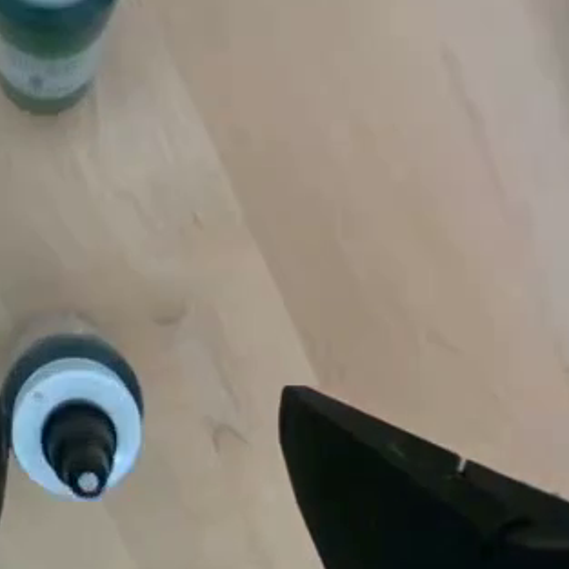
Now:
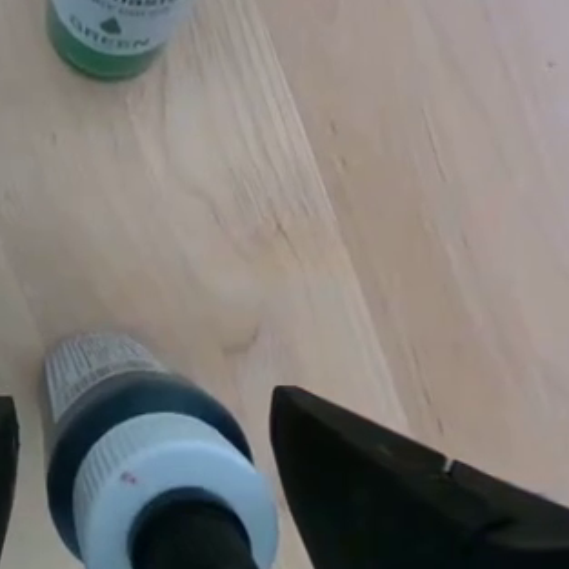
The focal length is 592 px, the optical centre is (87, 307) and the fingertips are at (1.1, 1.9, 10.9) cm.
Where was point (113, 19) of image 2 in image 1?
[38, 76]
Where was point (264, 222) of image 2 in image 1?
[183, 215]
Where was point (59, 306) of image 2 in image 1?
[22, 295]
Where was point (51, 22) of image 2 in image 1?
out of view
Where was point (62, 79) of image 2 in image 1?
[13, 116]
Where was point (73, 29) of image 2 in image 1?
[14, 83]
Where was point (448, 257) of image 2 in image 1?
[337, 235]
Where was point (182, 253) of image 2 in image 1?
[118, 245]
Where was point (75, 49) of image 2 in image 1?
[18, 96]
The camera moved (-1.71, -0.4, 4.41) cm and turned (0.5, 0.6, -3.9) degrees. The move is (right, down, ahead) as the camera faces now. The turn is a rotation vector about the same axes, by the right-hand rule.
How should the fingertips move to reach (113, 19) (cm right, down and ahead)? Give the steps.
Match in image 1: (38, 76)
Lens distortion: small
With the camera's turn undone = (38, 76) rotated by (-0.5, -0.6, 3.9) degrees = (48, 79)
Disparity in x = 48 − 113 = -65 px
Pixels from centre = 48 − 87 = -39 px
Depth = (focal length × move right − pixels from centre × move ahead) / disparity = (592 × (-1.71) − (-39) × 4.41) / (-65) = (-1012.32 − (-171.99)) / (-65) = -840.33 / (-65) = 12.9 cm
Right of the camera = (x − centre x) × depth / focal length = (113 − 87) × 12.9 / 592 = 0.6 cm
Down from the camera = (y − centre y) × depth / focal length = (19 − 307) × 12.9 / 592 = -6.3 cm
From the fingertips = (right, down, depth) − fingertips = (0.6, -6.3, 12.9) − (1.1, 1.9, 10.9) = (-0.5, -8.2, 2.0) cm
Between the fingers? no
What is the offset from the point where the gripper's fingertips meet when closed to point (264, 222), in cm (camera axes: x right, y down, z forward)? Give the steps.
Match in image 1: (183, 215)
Lens distortion: small
With the camera's turn undone = (183, 215) rotated by (-0.5, -0.6, 3.9) degrees = (182, 227)
Disparity in x = 182 − 264 = -82 px
Pixels from centre = 182 − 87 = 95 px
Depth = (focal length × move right − pixels from centre × move ahead) / disparity = (592 × (-1.71) − 95 × 4.41) / (-82) = (-1012.32 − 418.95) / (-82) = -1431.27 / (-82) = 17.5 cm
Right of the camera = (x − centre x) × depth / focal length = (264 − 87) × 17.5 / 592 = 5.2 cm
Down from the camera = (y − centre y) × depth / focal length = (222 − 307) × 17.5 / 592 = -2.5 cm
From the fingertips = (right, down, depth) − fingertips = (5.2, -2.5, 17.5) − (1.1, 1.9, 10.9) = (4.1, -4.4, 6.6) cm
Between the fingers? no
